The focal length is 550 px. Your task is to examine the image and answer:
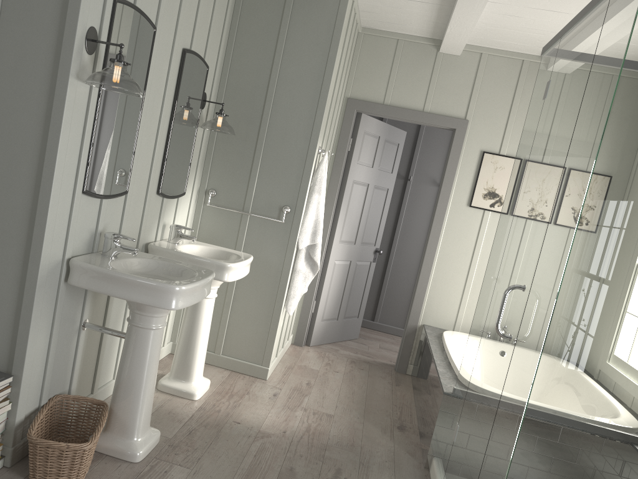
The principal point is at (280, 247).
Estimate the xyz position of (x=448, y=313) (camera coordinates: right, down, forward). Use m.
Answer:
(1.42, 0.55, 4.66)

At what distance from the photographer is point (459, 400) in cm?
287

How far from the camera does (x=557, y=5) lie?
3.33 meters

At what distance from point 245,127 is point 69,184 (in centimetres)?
173

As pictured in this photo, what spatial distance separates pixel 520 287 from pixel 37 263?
193 cm

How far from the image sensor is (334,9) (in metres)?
3.63

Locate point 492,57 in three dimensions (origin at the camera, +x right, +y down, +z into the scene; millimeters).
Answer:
(1705, -1528, 4423)

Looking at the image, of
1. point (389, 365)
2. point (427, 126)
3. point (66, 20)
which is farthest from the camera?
point (427, 126)

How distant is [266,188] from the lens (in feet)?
12.5

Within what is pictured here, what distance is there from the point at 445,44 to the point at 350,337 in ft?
9.18

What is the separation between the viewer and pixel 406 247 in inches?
235

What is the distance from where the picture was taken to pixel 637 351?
1755mm

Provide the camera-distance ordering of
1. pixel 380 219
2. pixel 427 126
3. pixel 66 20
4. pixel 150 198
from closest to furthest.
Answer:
pixel 66 20 → pixel 150 198 → pixel 380 219 → pixel 427 126

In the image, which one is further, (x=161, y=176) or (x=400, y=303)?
(x=400, y=303)

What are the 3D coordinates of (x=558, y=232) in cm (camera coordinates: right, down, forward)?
(97, -5, 192)

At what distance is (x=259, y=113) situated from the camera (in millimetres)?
3788

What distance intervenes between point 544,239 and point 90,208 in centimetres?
192

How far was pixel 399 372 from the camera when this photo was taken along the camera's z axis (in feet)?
15.6

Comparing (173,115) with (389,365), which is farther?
(389,365)

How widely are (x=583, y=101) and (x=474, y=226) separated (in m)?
2.65

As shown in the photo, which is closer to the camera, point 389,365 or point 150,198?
point 150,198

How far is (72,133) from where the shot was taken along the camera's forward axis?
2.24m

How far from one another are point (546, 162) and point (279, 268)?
1.99 m
